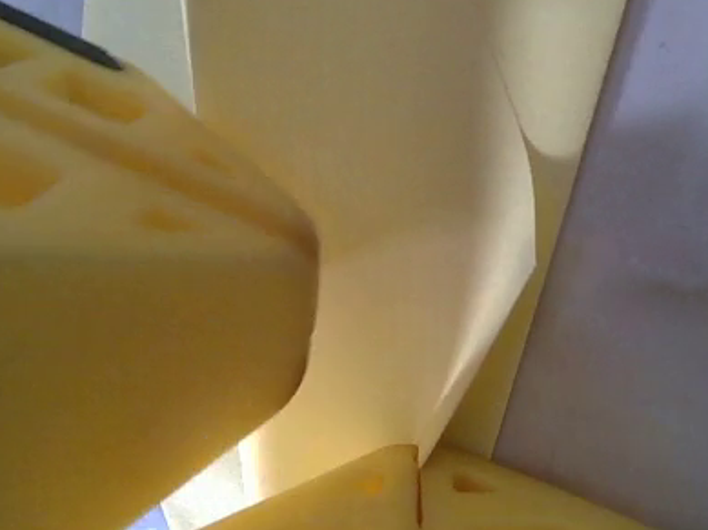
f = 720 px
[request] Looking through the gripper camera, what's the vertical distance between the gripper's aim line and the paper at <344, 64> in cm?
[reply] Up 5.0 centimetres
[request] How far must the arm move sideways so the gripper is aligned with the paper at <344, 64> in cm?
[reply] Left 0.9 centimetres
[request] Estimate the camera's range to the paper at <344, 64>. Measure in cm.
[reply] 8.9 centimetres
